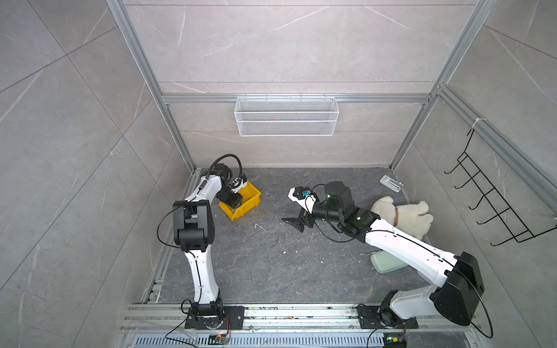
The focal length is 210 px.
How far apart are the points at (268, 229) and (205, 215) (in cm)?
45.2
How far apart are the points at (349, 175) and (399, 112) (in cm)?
39.6
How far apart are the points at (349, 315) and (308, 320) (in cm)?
14.7
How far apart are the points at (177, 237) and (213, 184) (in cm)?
20.3
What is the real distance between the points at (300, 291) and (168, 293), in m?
0.50
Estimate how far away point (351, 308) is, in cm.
78.0
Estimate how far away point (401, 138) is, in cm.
112.8
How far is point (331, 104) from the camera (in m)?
0.94
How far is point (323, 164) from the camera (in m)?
1.27
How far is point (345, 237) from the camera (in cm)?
95.4
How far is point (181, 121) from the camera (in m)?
1.04
